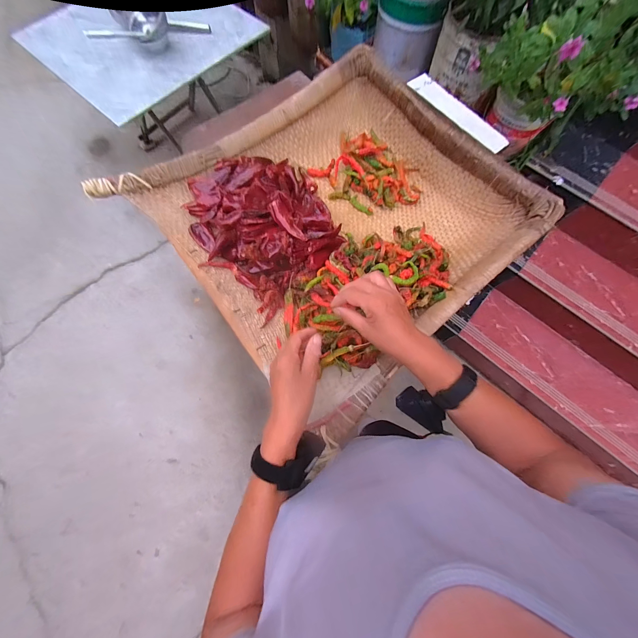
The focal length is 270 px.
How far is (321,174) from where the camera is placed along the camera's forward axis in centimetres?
65.6

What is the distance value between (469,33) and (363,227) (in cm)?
86.2

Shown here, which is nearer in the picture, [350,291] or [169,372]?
[350,291]

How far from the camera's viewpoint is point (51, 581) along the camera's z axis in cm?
92.5

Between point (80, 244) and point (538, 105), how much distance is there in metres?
2.02

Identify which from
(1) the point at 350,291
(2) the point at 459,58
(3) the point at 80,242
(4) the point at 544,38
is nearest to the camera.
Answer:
(1) the point at 350,291

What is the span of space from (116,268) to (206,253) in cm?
115.7

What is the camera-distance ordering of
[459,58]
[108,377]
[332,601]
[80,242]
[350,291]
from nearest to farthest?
1. [332,601]
2. [350,291]
3. [459,58]
4. [108,377]
5. [80,242]

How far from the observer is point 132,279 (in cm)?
137.2

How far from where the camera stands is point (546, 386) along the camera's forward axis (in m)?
1.13

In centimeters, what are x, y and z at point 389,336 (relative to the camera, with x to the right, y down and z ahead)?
(9.1, 2.2, 35.1)

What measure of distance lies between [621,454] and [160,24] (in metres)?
2.49

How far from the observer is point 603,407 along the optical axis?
1101 millimetres

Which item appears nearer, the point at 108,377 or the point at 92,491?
the point at 92,491

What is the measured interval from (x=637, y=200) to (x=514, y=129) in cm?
52.9

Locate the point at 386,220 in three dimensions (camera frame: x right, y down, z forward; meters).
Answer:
(0.158, -0.230, 0.635)

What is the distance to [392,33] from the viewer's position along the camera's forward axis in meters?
1.11

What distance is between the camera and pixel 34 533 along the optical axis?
97.0 centimetres

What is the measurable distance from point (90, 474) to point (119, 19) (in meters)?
1.83

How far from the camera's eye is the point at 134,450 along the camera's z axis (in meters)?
1.12

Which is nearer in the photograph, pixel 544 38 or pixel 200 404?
pixel 544 38

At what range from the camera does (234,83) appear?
1.85 m

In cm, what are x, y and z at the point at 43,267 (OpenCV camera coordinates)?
(-137.7, -25.8, 135.9)
